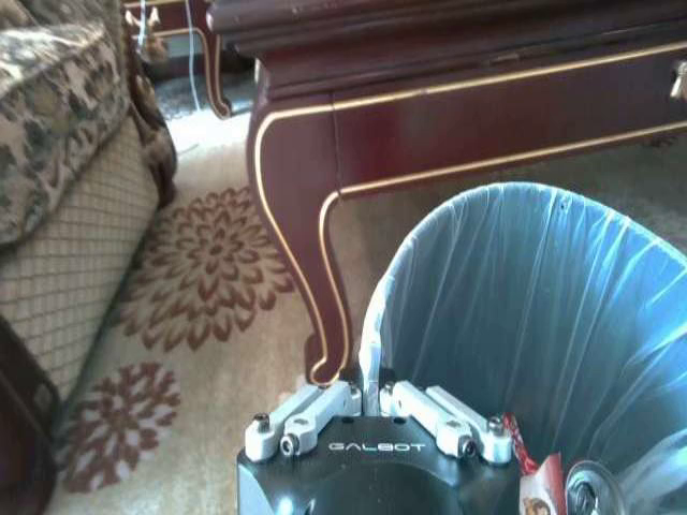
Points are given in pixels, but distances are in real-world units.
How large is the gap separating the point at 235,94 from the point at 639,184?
1.682 metres

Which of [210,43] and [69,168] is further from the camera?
[210,43]

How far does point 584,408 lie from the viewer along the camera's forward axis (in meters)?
0.273

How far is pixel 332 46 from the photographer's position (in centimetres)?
42.9

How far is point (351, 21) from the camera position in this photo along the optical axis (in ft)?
1.336

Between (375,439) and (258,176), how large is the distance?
1.315 feet

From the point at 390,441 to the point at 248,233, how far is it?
3.205 ft

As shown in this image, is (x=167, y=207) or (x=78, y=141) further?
(x=167, y=207)

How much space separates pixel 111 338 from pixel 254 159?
61.7 cm

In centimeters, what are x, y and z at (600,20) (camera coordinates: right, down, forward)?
(33.7, -23.9, 46.3)

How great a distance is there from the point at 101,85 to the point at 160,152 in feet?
0.991

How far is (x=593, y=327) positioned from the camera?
0.260 meters

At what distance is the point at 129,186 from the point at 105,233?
149 millimetres

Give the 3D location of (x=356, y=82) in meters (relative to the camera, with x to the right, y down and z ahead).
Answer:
(0.012, -0.175, 0.458)

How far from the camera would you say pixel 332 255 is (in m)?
0.578

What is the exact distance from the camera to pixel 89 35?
79.5 cm

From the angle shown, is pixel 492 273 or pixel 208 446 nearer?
pixel 492 273

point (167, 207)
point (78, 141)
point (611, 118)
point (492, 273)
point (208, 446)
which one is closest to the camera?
point (492, 273)

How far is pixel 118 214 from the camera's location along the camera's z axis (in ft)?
2.940

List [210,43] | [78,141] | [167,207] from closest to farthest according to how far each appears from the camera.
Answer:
[78,141] → [167,207] → [210,43]

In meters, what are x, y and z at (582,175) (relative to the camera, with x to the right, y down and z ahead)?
(0.742, -0.200, 1.097)

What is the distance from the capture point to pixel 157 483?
0.595 m

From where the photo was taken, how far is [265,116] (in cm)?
46.4
